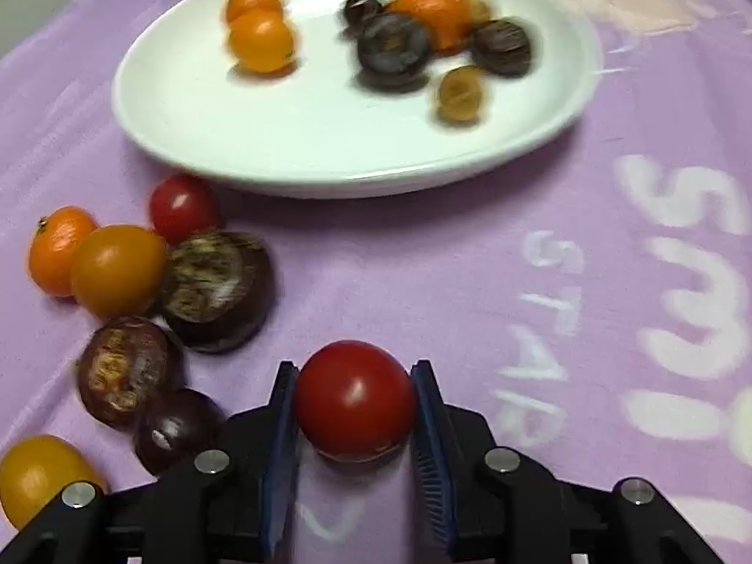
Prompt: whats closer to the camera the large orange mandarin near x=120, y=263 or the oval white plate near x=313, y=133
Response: the large orange mandarin

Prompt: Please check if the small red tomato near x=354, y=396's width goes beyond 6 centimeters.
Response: no

